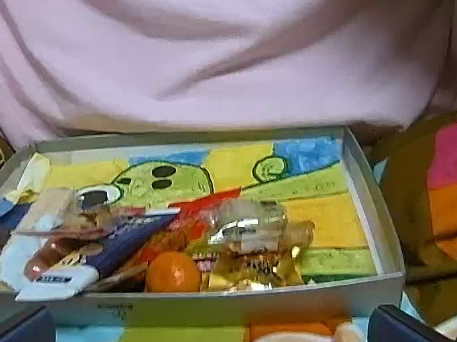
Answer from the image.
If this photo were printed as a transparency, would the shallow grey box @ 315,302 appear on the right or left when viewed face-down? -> Left.
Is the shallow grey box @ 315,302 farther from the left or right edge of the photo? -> Left.
